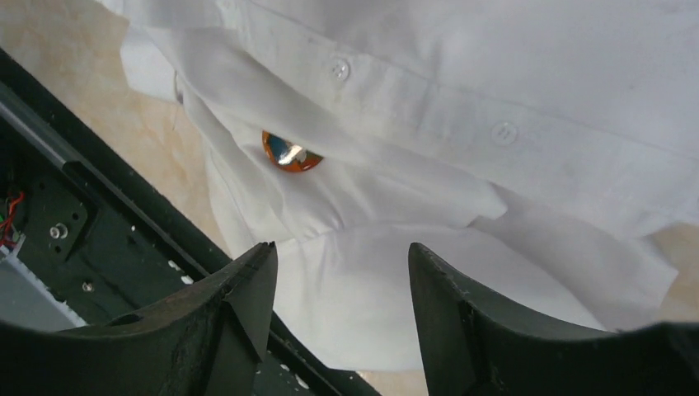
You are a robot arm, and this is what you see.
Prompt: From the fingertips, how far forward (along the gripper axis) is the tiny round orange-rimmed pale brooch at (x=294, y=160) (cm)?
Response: About 9.4 cm

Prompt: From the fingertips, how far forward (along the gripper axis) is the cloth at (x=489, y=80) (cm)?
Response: About 7.7 cm

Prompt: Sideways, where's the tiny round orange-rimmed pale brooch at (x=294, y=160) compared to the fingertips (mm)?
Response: Left by 33 mm

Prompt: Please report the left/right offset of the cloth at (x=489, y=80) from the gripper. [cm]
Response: Right by 7.3 cm

